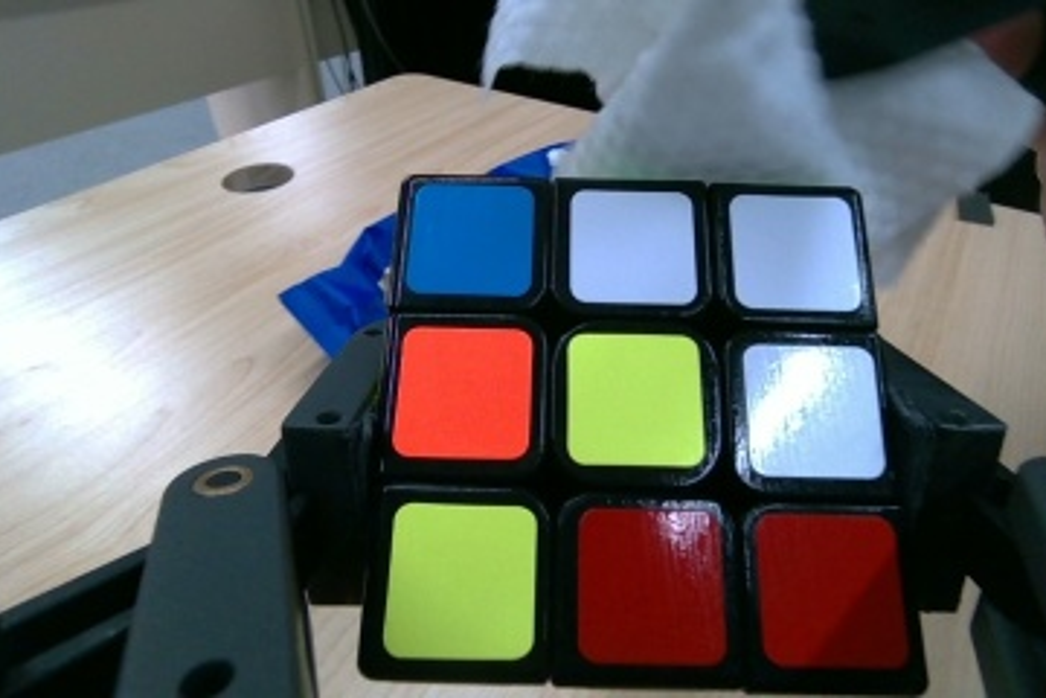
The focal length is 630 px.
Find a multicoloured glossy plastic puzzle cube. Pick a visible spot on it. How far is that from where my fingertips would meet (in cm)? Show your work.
Where the fingertips would meet: at (598, 360), depth ≈ 11.2 cm
Multicoloured glossy plastic puzzle cube: at (640, 536), depth ≈ 7.3 cm
Forward = object depth - fingertip depth = 7.3 - 11.2 = -3.9 cm
Right of the fingertips ≈ 0.2 cm
Down from the fingertips ≈ 2.0 cm
Distance = √(forward² + right² + down²) = √((-3.9)² + 0.2² + 2.0²) = 4.4 cm
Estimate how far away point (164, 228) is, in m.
0.390
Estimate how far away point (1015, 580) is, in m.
0.065
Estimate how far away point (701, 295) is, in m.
0.082
